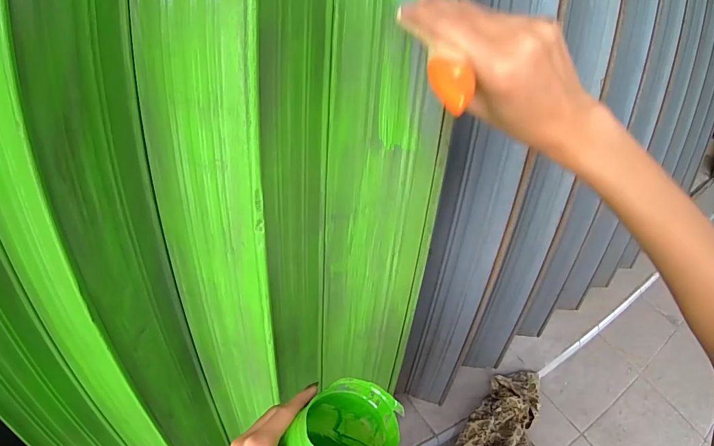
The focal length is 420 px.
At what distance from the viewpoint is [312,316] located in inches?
19.33

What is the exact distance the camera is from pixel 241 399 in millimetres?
493

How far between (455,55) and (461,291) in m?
0.460

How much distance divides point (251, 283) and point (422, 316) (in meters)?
0.377

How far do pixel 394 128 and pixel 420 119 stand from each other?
0.026m

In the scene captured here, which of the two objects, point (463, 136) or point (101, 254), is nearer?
point (101, 254)

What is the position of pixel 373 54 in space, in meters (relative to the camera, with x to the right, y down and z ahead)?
(0.015, -0.142, 0.338)

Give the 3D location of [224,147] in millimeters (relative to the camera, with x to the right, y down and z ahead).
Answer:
(-95, -54, 290)

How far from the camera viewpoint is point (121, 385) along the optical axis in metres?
0.340

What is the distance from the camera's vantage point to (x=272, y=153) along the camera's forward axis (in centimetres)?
30.7

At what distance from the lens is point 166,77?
0.273 m

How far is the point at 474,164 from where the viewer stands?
499 mm

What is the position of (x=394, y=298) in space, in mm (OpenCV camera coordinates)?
(45, 90, 497)

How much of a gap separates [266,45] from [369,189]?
0.195 meters

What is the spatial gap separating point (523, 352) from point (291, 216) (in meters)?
0.793

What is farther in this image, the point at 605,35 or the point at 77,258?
the point at 605,35

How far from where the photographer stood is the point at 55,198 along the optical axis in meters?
0.230

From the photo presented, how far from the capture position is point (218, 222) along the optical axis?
333mm

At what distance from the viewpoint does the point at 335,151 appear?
0.390m

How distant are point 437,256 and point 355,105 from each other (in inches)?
11.54

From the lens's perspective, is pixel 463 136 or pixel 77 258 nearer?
pixel 77 258
